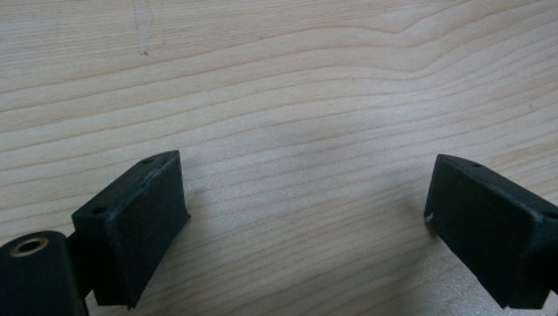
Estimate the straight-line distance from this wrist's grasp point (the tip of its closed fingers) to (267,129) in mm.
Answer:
23

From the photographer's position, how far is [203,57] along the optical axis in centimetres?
13.1

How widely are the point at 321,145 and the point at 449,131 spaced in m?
0.05

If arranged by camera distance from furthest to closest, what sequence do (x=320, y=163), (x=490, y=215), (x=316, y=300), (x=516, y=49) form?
(x=516, y=49), (x=320, y=163), (x=316, y=300), (x=490, y=215)

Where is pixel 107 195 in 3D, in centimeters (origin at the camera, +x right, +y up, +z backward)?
(-3.9, -0.8, -6.4)

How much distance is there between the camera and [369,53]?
0.13 metres

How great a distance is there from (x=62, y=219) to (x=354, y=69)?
0.13 meters

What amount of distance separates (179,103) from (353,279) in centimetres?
9.4

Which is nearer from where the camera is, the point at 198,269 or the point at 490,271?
the point at 490,271

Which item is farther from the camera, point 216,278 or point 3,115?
point 3,115

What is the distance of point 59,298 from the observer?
2.01 inches

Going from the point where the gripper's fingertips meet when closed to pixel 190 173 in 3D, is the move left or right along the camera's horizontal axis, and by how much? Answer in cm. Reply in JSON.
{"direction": "left", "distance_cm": 4.2}

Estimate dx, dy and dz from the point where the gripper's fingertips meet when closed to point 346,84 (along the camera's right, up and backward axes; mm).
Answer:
(20, 39, -10)

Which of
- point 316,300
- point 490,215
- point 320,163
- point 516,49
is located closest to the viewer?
point 490,215

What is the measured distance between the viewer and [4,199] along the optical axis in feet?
0.33

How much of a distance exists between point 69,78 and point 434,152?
0.514 feet

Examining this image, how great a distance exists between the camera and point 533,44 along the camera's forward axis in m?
0.14

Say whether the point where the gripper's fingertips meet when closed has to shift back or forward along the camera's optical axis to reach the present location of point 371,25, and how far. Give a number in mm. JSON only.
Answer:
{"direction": "forward", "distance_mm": 27}

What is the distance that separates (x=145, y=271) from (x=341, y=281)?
0.06m

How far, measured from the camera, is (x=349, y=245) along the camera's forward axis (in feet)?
0.31

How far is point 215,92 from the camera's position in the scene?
0.399ft

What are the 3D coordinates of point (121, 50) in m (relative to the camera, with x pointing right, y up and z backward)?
(-0.073, 0.050, -0.132)

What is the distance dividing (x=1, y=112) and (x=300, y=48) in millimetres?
129

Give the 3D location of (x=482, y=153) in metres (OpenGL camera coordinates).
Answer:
(0.079, 0.002, -0.110)

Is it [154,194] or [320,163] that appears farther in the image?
[320,163]

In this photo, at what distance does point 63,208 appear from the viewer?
99mm

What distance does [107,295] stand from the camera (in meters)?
0.06
